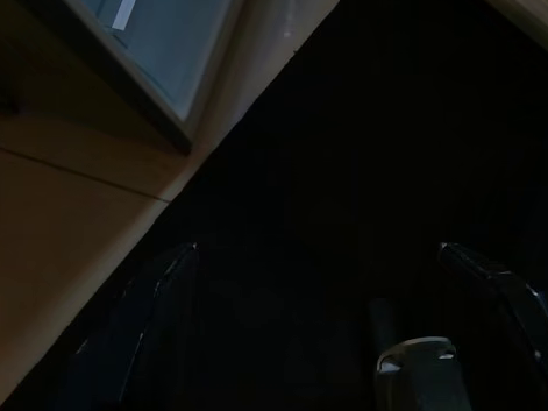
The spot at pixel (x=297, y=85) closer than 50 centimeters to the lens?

No.

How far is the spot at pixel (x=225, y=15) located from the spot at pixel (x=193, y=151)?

19 centimeters.

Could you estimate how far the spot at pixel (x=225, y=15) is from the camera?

61 centimeters.

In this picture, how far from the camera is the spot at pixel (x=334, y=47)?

67 centimeters.

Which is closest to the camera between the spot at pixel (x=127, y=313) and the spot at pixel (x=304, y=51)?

The spot at pixel (x=127, y=313).

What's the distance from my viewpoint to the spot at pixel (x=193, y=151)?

66 centimeters.

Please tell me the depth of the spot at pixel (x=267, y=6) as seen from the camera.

69 centimeters.

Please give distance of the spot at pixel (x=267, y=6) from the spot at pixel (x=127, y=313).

69 centimeters.

